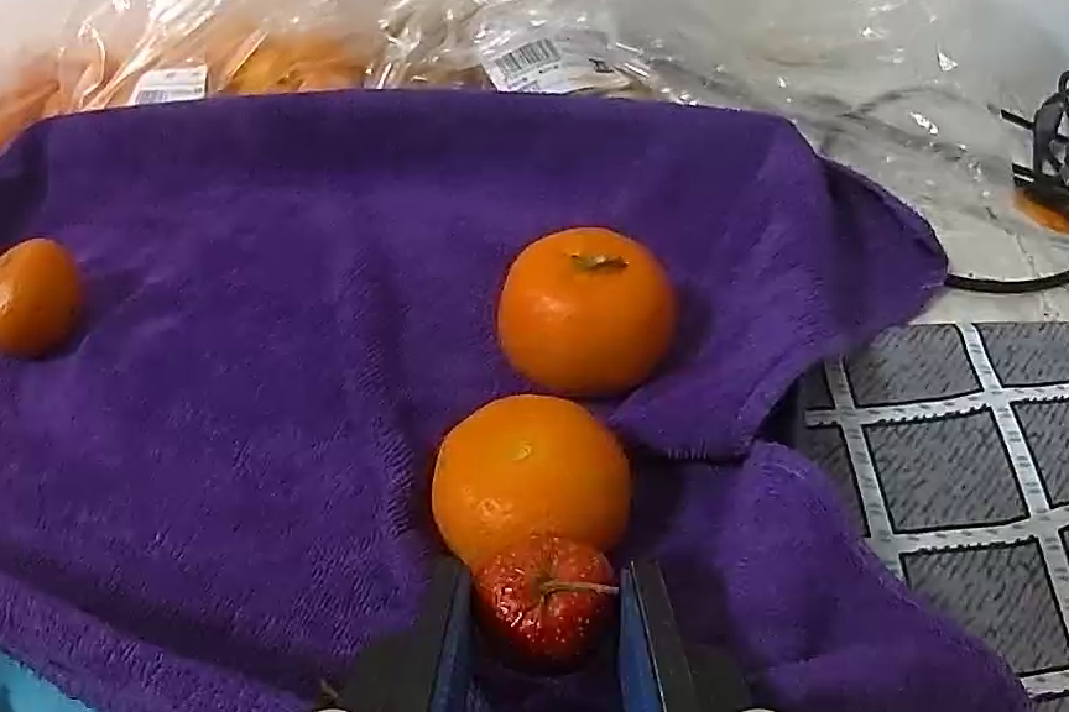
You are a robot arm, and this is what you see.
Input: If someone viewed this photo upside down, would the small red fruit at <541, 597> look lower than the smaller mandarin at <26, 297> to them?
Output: No.
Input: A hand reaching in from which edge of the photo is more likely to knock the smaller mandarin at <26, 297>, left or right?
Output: Left.
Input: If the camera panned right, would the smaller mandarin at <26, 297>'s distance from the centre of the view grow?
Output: Yes.
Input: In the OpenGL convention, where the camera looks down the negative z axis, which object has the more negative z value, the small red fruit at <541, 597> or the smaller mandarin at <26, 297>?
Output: The smaller mandarin.
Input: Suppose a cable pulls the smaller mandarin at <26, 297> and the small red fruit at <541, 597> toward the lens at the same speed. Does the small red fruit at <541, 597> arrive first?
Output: Yes.
